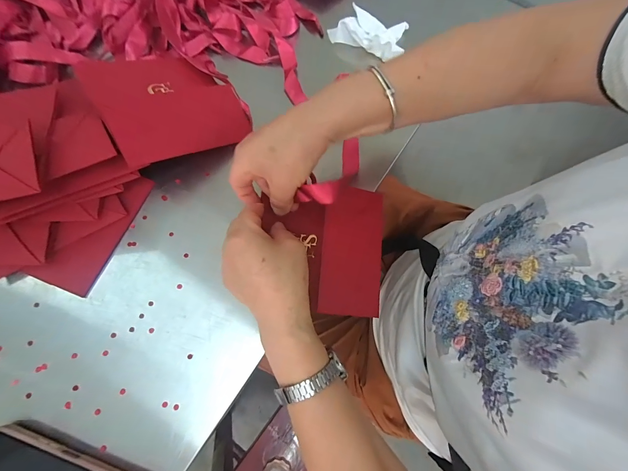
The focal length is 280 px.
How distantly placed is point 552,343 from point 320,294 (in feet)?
0.604

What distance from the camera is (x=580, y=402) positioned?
0.489 feet

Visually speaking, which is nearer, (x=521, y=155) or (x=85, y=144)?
(x=85, y=144)

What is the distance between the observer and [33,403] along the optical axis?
0.261 meters

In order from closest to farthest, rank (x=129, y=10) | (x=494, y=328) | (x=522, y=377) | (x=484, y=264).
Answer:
1. (x=522, y=377)
2. (x=494, y=328)
3. (x=484, y=264)
4. (x=129, y=10)

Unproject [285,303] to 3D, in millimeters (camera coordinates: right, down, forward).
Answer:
(-23, 54, 222)

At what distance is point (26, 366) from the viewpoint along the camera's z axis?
270mm

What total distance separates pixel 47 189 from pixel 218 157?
160 millimetres

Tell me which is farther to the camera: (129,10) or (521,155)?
(521,155)

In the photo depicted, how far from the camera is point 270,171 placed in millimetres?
244

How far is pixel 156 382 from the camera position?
0.270m

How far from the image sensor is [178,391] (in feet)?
0.881

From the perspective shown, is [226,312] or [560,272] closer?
[560,272]

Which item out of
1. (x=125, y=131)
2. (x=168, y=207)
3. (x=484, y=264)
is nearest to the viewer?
(x=484, y=264)

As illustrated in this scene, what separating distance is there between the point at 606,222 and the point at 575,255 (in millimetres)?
25

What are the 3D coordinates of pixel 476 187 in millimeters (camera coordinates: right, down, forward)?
(755, -221, 1302)

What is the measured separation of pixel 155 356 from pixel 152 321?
0.110 feet

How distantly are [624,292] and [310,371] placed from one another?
201mm

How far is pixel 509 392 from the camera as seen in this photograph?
0.182 m

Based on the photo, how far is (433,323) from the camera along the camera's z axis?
0.922 feet

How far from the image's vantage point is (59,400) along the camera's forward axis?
26.1 cm

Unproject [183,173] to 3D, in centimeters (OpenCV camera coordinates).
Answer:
(-15.2, -7.3, 32.8)

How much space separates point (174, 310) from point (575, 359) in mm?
320
